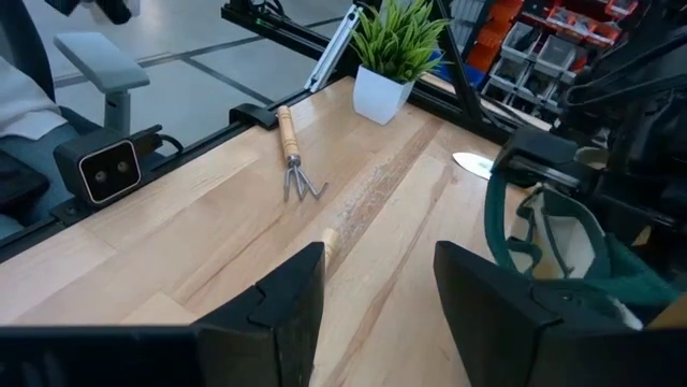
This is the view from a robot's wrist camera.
From the camera's view, to reach the pale wooden handle seen at (333, 240), which way must the blade seen at (476, 165) travel horizontally?
A) left
B) right
A
Tell me whether the pale wooden handle seen at (333, 240) needs to go down or up in the image to reach the blade seen at (476, 165).
A) up
B) down
A
The pale wooden handle seen at (333, 240) is the goal; which way does the blade seen at (476, 165) move relative to the camera: farther or closer?
A) farther
B) closer
B
